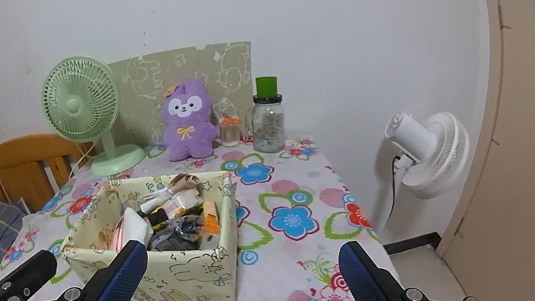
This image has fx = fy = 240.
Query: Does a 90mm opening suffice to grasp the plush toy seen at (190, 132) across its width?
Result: No.
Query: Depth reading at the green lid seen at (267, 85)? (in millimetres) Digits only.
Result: 529
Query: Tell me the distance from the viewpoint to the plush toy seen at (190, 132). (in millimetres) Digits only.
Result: 582
